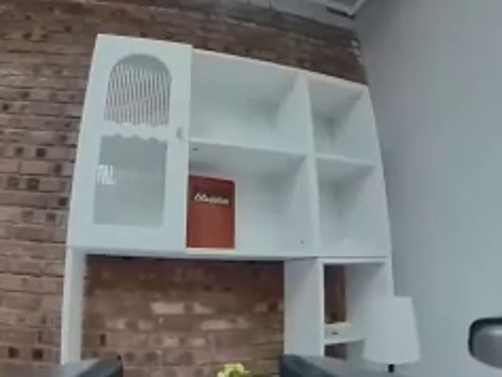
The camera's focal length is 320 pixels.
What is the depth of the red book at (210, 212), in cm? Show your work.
Real size ~ 22.9 cm
Edge pixels: (210, 178), (210, 246)
Size in pixels = 246 - 178 = 68 px
Distance from the camera = focal length * real size / size in pixels = 320 * 22.9 / 68 = 107.8 cm
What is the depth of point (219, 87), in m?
1.169
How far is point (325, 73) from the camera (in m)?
1.530
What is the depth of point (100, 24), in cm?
131.1
